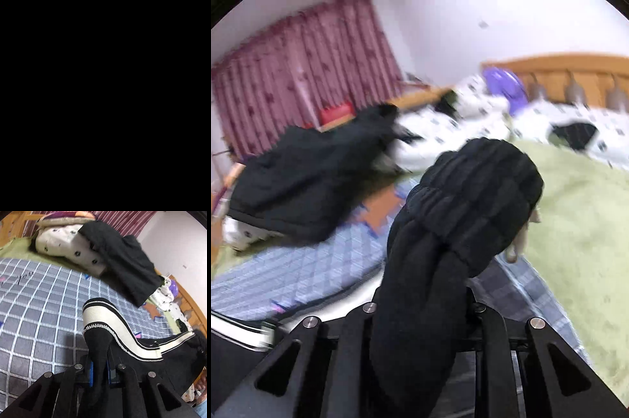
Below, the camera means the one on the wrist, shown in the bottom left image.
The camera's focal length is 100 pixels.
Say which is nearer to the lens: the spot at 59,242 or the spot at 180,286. the spot at 59,242
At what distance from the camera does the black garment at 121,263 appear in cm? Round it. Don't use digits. thirty-eight centimetres
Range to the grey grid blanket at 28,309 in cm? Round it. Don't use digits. eighteen centimetres
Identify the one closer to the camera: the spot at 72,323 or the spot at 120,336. the spot at 120,336
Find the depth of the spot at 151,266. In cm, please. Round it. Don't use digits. forty-five centimetres
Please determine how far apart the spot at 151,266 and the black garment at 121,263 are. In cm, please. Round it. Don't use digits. twenty centimetres
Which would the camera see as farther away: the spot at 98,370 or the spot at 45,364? the spot at 45,364
